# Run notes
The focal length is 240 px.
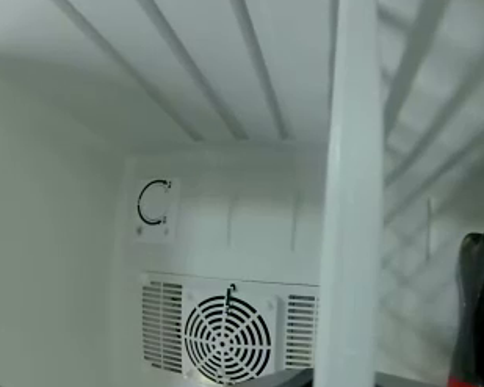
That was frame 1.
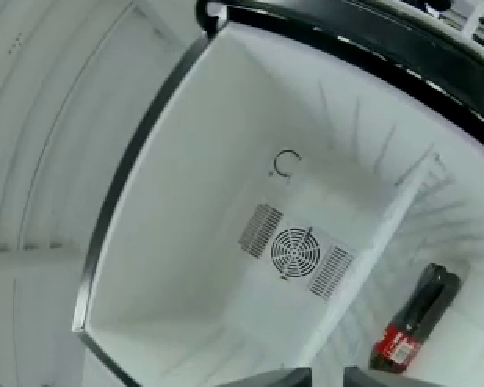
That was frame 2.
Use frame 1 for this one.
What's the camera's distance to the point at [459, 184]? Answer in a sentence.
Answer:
Its depth is about 14.7 centimeters.
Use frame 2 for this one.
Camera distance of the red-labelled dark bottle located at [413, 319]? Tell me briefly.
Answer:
Maybe 23.5 centimeters.
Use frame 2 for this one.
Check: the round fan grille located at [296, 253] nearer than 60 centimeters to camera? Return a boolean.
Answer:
true
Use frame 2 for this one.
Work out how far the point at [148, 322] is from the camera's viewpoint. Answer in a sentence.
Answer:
I'd estimate 30.7 centimeters.
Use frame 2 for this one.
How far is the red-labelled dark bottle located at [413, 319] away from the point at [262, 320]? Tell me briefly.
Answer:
About 24.9 centimeters, straight-line.
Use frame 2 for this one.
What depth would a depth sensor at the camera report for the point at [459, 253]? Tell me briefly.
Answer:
24.0 centimeters.
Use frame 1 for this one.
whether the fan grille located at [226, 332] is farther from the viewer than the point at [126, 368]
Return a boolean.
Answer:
false
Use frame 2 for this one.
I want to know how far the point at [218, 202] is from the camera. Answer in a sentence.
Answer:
It's 37.6 centimeters away.
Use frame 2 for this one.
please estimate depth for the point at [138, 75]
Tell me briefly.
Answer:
Depth: 100.7 centimeters.
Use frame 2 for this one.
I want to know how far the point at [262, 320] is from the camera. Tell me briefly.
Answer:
36.6 centimeters from the camera.
